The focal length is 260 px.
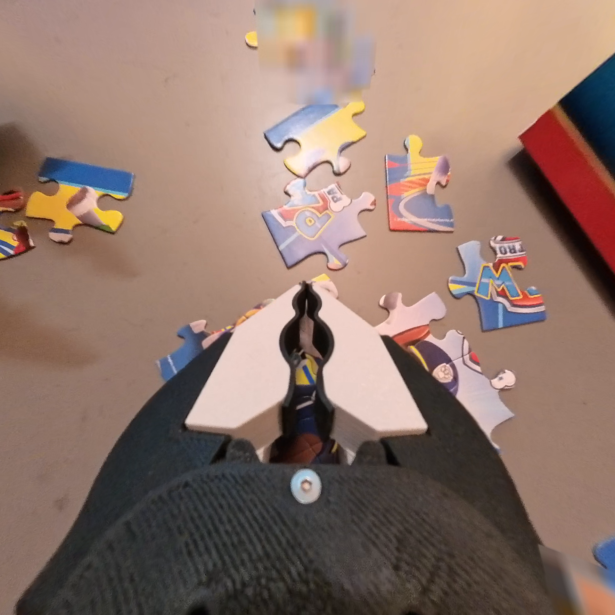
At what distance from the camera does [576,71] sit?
0.658 feet

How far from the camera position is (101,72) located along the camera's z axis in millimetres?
187

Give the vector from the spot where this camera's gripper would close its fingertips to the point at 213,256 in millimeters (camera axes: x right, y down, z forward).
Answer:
(-62, -19, 16)

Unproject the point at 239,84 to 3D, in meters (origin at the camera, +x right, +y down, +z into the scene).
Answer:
(-0.050, -0.164, 0.189)

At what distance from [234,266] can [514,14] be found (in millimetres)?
302

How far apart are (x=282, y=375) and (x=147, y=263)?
139mm

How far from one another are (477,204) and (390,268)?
79mm

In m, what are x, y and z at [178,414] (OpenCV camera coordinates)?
(-0.033, 0.028, 0.067)

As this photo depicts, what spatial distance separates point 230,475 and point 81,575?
0.024m

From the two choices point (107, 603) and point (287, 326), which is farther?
point (287, 326)

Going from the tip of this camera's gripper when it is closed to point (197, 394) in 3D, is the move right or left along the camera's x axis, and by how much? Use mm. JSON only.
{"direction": "left", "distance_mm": 31}

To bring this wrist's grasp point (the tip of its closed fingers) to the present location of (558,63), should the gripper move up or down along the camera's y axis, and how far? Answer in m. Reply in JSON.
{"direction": "up", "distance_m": 0.175}

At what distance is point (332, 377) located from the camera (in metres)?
0.078

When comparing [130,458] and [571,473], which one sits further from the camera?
[571,473]

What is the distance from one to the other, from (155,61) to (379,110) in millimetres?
169

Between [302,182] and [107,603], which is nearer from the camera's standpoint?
[107,603]

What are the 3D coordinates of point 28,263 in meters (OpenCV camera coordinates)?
(-0.176, -0.028, 0.163)

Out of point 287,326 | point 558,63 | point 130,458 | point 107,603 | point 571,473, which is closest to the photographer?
point 107,603

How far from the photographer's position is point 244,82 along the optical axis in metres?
0.190

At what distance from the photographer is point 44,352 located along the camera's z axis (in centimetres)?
15.5

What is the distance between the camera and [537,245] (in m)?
0.177

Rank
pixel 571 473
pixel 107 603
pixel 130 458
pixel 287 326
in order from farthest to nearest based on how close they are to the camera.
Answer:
1. pixel 571 473
2. pixel 287 326
3. pixel 130 458
4. pixel 107 603

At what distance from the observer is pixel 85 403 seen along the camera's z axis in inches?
5.96

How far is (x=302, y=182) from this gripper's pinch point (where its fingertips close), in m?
0.076

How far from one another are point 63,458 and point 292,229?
190 millimetres

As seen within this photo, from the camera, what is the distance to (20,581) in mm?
136

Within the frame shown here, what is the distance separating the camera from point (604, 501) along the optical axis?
0.151 m
